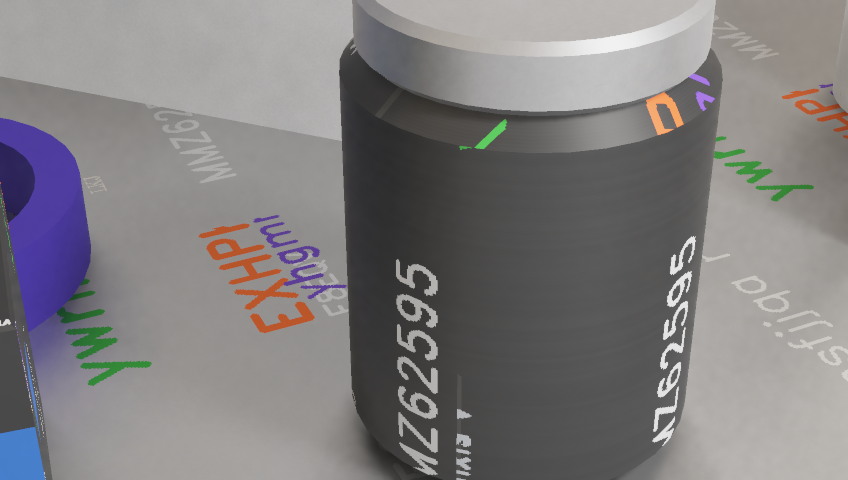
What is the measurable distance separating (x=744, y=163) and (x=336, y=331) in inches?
6.01

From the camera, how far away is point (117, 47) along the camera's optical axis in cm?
47.3

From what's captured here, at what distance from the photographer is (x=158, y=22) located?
461 millimetres

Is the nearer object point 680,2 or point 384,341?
point 680,2

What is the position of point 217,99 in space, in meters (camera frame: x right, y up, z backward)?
(-0.069, 0.047, -0.468)

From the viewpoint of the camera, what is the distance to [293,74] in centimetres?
45.1

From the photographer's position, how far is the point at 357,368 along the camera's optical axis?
1.051ft

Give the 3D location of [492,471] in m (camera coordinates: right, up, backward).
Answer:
(0.015, -0.050, -0.303)

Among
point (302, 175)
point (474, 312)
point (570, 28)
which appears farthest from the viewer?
point (302, 175)

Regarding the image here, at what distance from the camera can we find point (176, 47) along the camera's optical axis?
46.4 cm

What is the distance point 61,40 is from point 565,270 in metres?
0.266

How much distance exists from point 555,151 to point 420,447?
0.268ft

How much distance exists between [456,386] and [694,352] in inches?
3.53

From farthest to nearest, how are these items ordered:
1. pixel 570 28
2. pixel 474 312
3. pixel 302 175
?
1. pixel 302 175
2. pixel 474 312
3. pixel 570 28

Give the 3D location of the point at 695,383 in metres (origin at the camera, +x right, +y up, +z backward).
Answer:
(0.067, -0.035, -0.348)

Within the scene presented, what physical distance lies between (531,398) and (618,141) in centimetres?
6.0

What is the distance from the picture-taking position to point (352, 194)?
29.5 centimetres

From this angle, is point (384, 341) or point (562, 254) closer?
point (562, 254)

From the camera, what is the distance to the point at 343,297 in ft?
1.248

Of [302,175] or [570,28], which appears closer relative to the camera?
[570,28]

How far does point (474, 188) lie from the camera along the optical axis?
0.267 m

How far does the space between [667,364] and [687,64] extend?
0.228 ft

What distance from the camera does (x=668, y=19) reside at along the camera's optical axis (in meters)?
0.263
